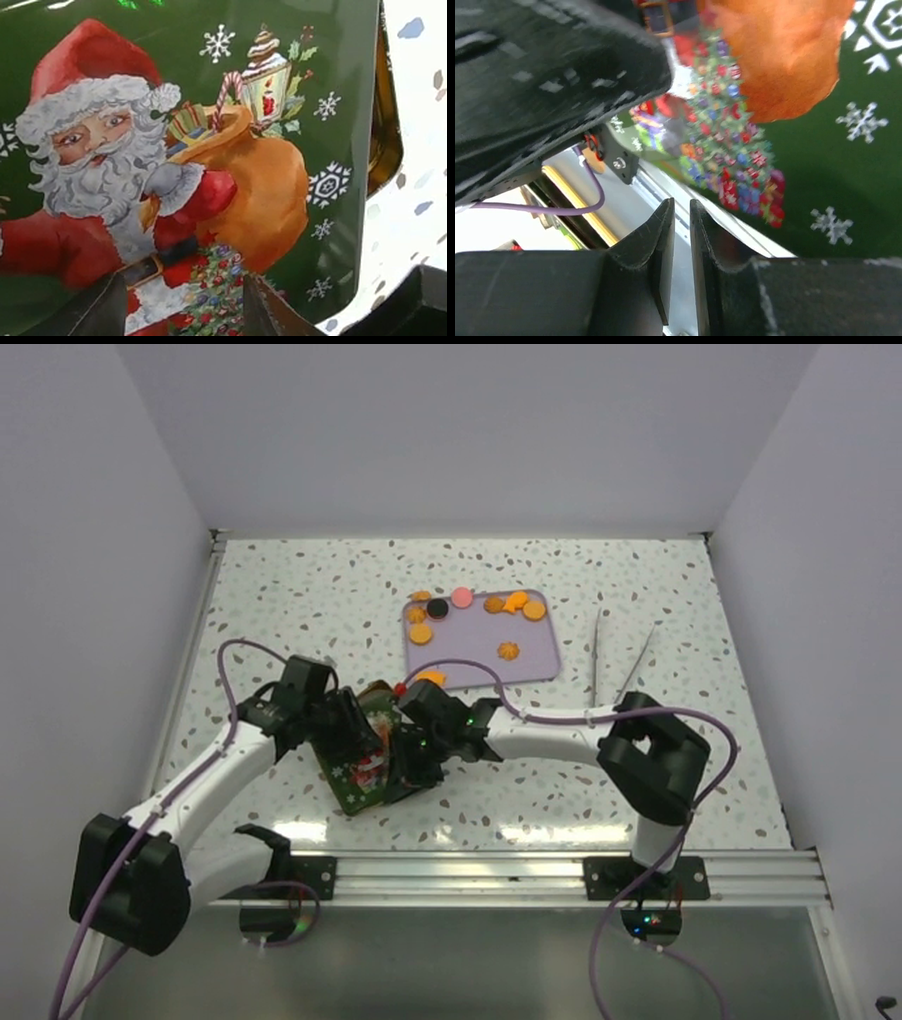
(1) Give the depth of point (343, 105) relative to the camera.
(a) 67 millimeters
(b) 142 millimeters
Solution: b
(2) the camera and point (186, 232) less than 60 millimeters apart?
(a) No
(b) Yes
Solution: a
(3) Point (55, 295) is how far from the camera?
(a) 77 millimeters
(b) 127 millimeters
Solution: b
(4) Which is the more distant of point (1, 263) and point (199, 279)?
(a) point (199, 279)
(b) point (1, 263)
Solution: a
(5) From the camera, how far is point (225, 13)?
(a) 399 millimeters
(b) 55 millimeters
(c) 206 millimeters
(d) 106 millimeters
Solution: d
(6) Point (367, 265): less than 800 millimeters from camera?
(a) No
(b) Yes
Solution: b
